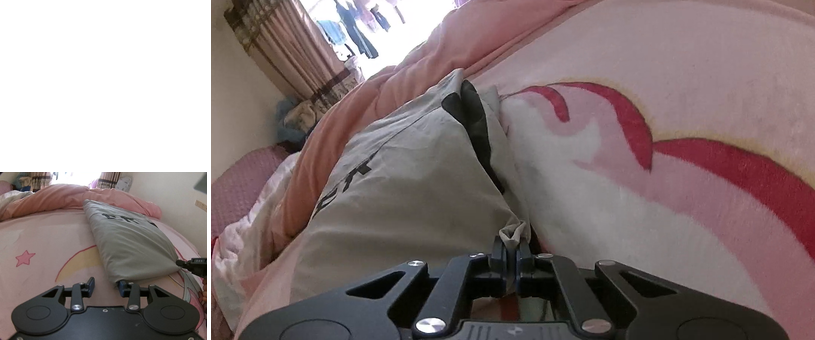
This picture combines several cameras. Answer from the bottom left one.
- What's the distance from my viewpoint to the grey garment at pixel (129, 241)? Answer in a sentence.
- It's roughly 18.3 cm from the lens.
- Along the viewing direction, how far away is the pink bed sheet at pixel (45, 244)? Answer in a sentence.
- I'd say 19.5 cm.
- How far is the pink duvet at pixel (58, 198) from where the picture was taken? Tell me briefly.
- Estimated at 43.1 cm.
